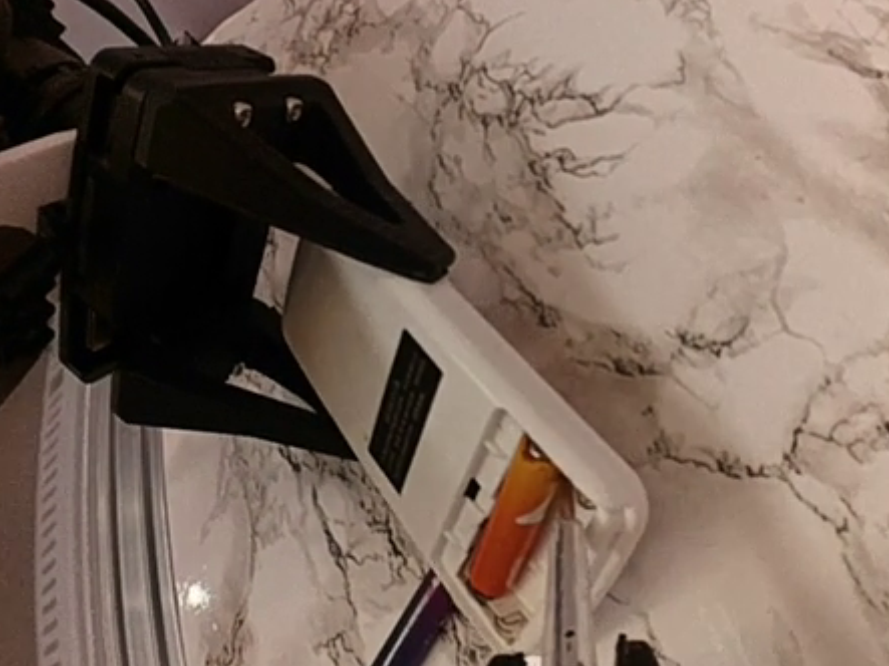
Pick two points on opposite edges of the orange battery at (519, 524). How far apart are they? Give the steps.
Actual size ≈ 1.1 cm
Endpoints: (492, 512), (539, 533)
Size in the image = √((539 − 492)² + (533 − 512)²) = 51 px
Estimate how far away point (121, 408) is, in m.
0.173
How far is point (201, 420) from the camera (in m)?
0.177
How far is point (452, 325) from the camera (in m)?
0.146
